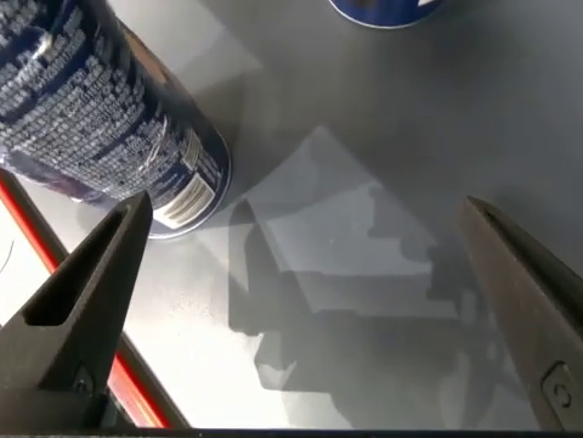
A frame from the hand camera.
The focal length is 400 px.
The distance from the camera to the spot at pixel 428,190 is 195 mm.
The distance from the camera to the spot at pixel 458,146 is 199 mm.
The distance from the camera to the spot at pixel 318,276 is 190 mm.
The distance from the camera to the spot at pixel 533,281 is 88 mm.
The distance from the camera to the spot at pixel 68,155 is 107 mm.
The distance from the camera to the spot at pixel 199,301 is 193 mm.
